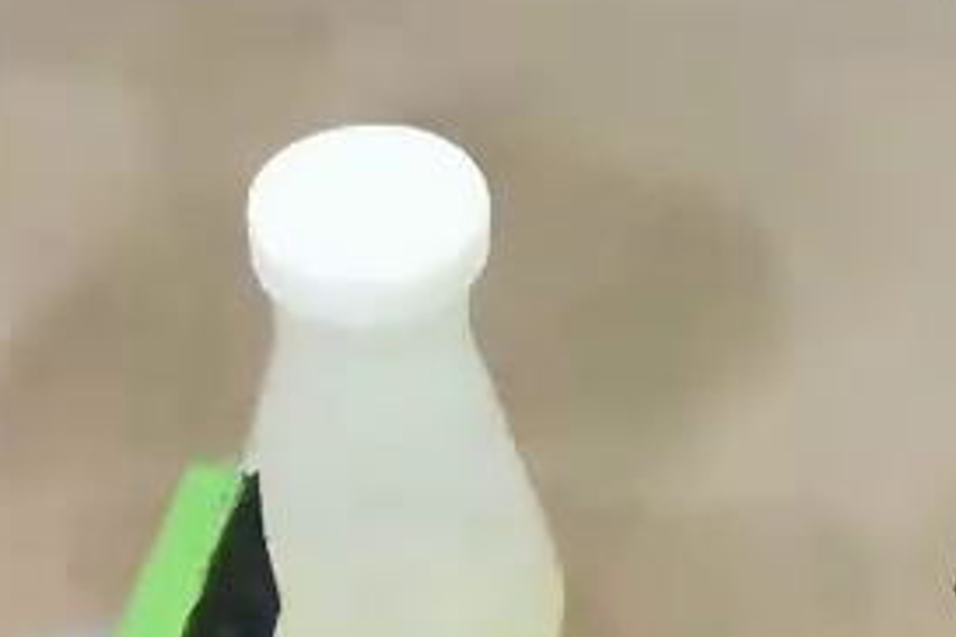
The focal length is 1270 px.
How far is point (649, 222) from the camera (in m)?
0.528
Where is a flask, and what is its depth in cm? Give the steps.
Location: (421, 586)
Endpoints: (252, 446), (507, 431)
Span in the image = √((507 − 252)² + (446 − 431)²) = 255 px
Physical span ≈ 6.1 cm
Depth = focal length × physical span ÷ span in the image = 1270 × 6.1 ÷ 255 = 30.4 cm
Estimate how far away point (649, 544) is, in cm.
39.6
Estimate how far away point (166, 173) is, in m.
0.521
